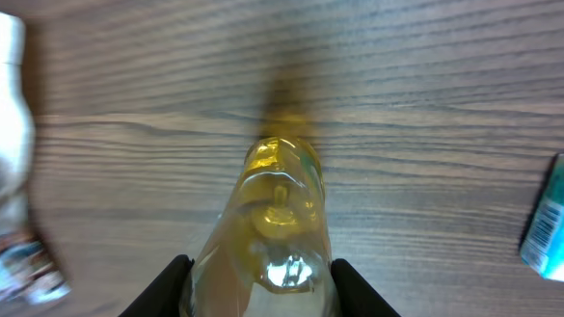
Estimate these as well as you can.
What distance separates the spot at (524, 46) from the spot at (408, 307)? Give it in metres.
Close to 0.190 metres.

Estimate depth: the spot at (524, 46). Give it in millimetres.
Close to 177 millimetres.

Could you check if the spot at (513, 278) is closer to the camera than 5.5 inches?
no

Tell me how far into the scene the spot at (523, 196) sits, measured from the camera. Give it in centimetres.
The camera is 20.4 centimetres from the spot at (523, 196).

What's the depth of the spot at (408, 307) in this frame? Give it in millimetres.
Close to 238 millimetres.

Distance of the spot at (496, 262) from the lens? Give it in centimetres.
About 22.0 centimetres from the camera.

